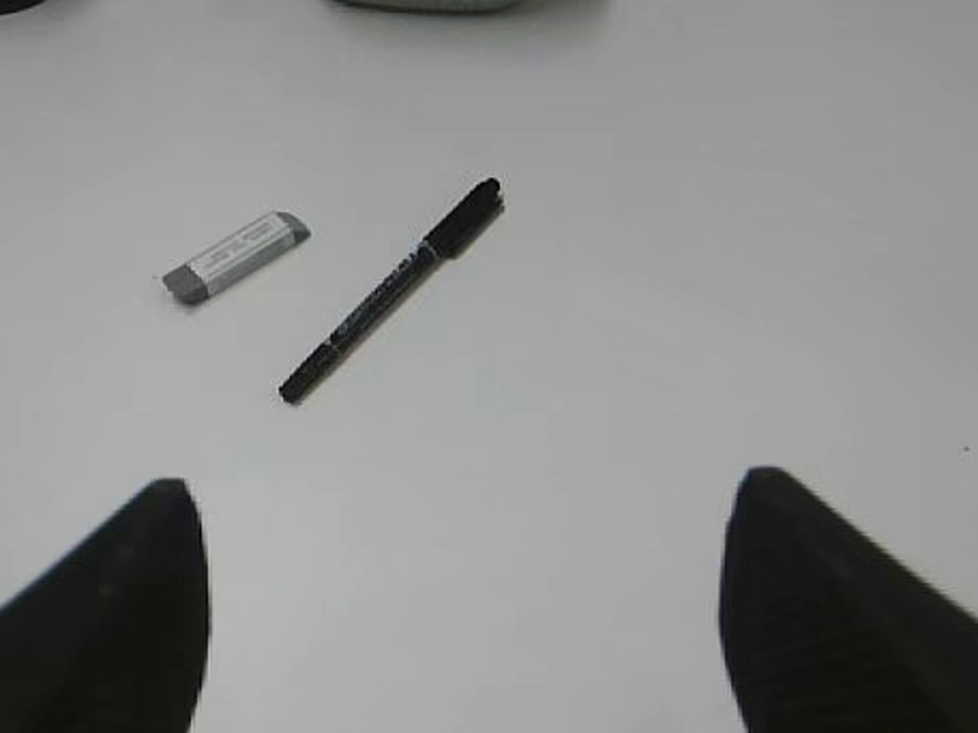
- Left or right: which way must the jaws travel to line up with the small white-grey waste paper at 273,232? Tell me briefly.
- Easy: left.
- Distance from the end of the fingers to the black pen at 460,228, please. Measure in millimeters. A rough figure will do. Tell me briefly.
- 338 mm in a straight line.
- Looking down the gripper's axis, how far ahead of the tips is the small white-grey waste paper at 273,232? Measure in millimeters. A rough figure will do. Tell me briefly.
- 329 mm ahead.
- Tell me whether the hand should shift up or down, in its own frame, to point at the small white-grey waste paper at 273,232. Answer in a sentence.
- It's down.
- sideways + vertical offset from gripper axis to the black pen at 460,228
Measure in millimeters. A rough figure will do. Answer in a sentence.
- You'd move 2 mm right and 71 mm down.
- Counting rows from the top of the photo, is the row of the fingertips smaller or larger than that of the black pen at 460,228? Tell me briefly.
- The row number is larger for the fingertips.
